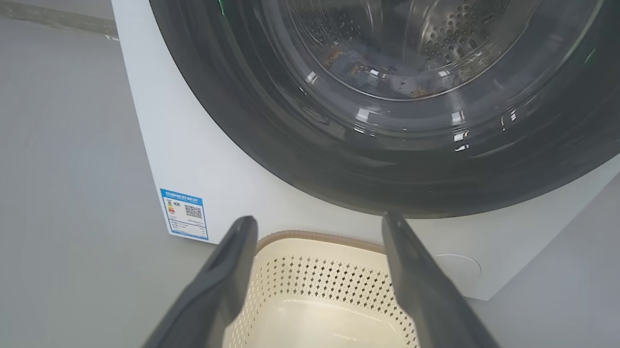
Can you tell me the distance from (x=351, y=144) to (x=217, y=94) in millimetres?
147

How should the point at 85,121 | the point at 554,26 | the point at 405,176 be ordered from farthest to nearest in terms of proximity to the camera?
the point at 85,121 → the point at 405,176 → the point at 554,26

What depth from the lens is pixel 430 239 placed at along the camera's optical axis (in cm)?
43.6

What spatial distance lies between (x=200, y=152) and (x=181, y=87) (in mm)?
91

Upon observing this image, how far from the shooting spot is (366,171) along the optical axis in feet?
1.146

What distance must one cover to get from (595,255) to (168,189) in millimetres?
874

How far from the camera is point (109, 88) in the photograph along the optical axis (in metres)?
0.804

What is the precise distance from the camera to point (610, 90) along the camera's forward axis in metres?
0.240

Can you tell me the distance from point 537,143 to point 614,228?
73.1cm

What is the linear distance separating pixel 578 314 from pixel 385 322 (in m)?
0.376

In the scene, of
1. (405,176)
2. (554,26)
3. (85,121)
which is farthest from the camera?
(85,121)

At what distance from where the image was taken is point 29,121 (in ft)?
2.207

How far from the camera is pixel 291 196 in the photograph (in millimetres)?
431

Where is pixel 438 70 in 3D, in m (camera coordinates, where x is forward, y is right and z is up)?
(0.308, 0.132, 0.105)

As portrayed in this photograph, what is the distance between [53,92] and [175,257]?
57.8cm

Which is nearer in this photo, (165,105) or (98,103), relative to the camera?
(165,105)

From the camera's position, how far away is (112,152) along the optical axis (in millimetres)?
645

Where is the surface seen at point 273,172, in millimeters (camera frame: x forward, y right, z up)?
(370, -41, 2)

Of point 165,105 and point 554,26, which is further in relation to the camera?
point 165,105

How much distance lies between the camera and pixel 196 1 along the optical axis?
0.875ft

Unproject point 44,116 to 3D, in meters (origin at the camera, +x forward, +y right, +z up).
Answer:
(0.692, -0.576, 0.125)

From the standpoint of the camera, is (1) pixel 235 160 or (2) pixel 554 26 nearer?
(2) pixel 554 26

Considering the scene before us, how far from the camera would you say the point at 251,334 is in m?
0.441
